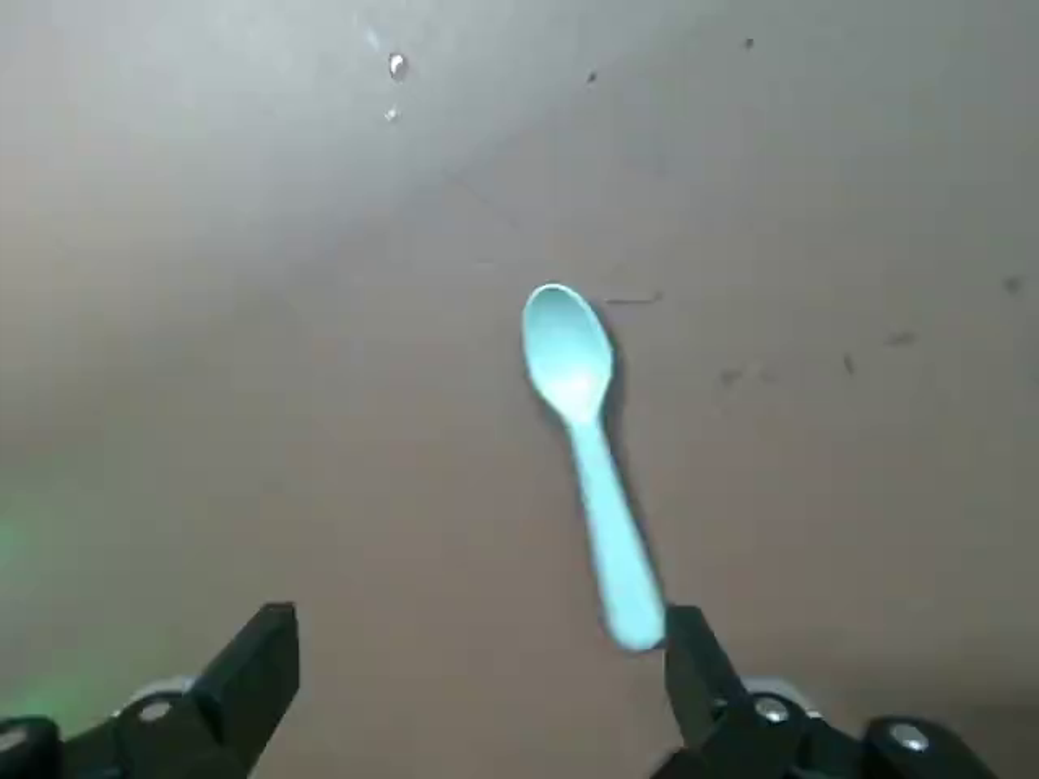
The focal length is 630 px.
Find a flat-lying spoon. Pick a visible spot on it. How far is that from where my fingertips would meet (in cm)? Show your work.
Where the fingertips would meet: at (487, 612), depth ≈ 15.6 cm
Flat-lying spoon: at (588, 456), depth ≈ 27.3 cm
Ahead = object depth − fingertip depth = 27.3 − 15.6 = 11.7 cm
Right of the fingertips ≈ 3.7 cm
Down from the fingertips ≈ -2.7 cm
Distance = √(ahead² + right² + down²) = √(11.7² + 3.7² + (-2.7)²) = 12.6 cm
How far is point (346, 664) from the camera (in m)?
0.34
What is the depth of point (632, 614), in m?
0.28
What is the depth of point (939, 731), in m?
0.09
